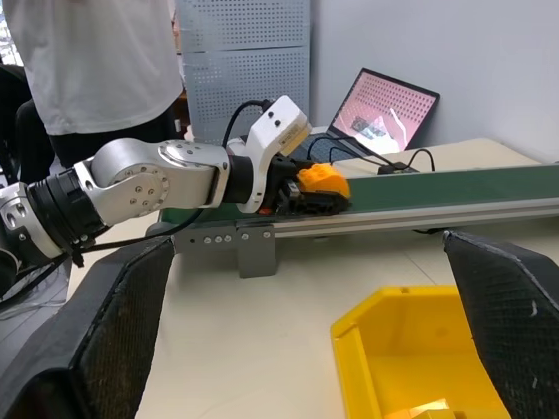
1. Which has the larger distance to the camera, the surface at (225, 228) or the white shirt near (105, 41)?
The white shirt near (105, 41), by depth.
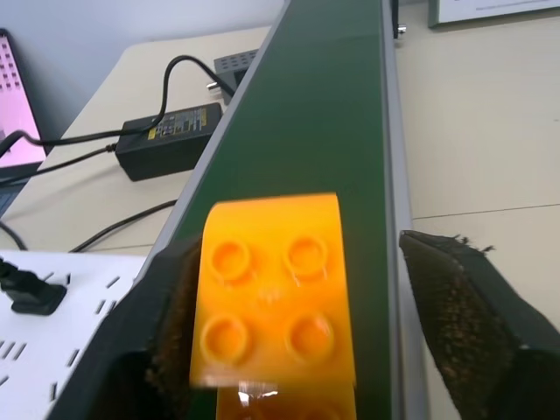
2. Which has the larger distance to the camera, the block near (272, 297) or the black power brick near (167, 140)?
The black power brick, by depth.
